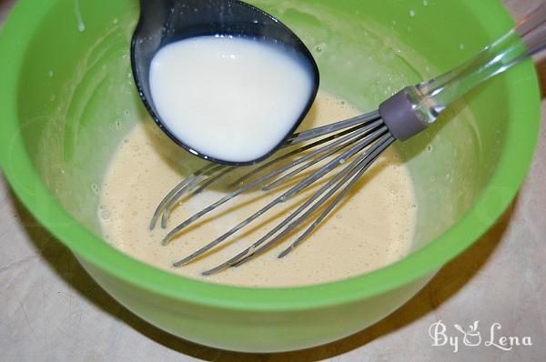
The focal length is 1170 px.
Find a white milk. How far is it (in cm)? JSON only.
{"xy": [228, 95], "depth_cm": 55.7}
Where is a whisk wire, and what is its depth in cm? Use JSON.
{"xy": [288, 194], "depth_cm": 52.8}
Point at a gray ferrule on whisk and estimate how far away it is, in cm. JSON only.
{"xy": [401, 115], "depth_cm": 51.3}
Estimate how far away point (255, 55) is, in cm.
56.8
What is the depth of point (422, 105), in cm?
51.5
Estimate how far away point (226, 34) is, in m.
0.572
